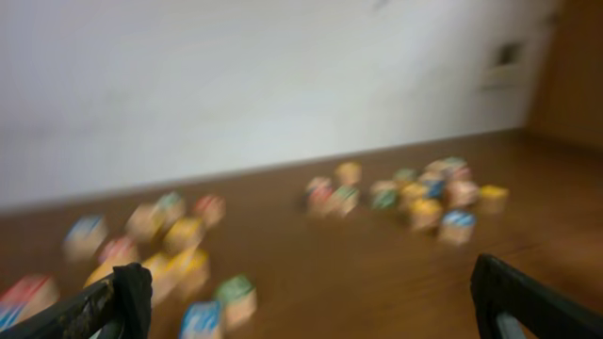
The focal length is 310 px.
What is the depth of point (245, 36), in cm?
55.4
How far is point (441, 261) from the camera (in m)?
0.394
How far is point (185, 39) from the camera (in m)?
0.518
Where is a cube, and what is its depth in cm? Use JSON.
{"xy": [236, 293], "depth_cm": 30.5}
